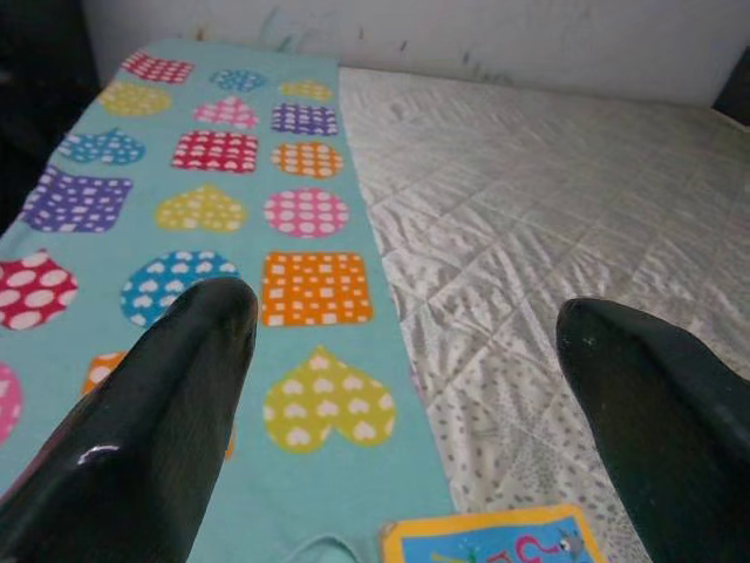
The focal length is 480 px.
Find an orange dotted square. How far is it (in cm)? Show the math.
Location: (311, 287)
Opposite edges: (263, 289), (368, 289)
Apparent size = 368 − 263 = 105 px
Actual size ≈ 13.1 cm
Distance from the camera = focal length × actual size / apparent size = 480 × 13.1 / 105 = 59.9 cm
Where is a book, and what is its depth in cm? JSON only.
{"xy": [551, 534], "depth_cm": 39.7}
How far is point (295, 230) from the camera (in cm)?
68.4
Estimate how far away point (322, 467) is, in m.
0.41
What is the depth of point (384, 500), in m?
0.40
